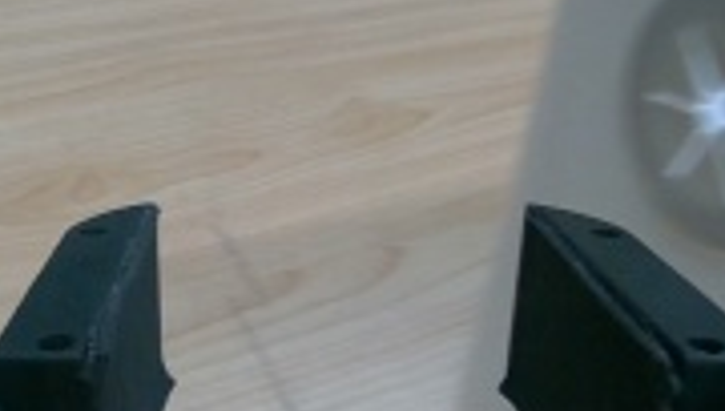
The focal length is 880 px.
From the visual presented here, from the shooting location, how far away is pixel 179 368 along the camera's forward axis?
0.22m

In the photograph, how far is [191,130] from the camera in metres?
0.30

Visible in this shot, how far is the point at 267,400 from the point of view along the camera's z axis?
0.22 m

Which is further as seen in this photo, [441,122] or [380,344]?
[441,122]

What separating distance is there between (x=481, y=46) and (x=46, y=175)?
0.19 m

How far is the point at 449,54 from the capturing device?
0.36 meters

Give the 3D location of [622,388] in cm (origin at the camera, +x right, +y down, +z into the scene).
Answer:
(2.4, 1.7, 8.5)

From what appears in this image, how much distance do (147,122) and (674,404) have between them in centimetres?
24.9

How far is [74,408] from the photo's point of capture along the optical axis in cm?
7.4

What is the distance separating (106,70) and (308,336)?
14.8 cm

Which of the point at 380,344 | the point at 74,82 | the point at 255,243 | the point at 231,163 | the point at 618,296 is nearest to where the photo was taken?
the point at 618,296

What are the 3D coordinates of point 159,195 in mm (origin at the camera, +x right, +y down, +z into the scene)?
(-64, -3, 271)

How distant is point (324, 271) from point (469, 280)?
0.04 metres

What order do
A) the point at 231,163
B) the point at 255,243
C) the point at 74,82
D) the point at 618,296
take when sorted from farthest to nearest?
the point at 74,82, the point at 231,163, the point at 255,243, the point at 618,296

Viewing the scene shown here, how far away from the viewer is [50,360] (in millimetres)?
73

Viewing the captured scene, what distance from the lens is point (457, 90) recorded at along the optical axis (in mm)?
342

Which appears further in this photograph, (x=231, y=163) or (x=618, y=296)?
(x=231, y=163)

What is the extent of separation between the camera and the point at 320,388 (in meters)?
0.22

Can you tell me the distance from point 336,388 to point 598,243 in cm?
13.3

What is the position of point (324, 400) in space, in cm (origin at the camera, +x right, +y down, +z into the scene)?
(-1.0, 4.9, 21.8)

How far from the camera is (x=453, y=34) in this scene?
37.5 centimetres

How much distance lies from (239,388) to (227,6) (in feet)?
0.67
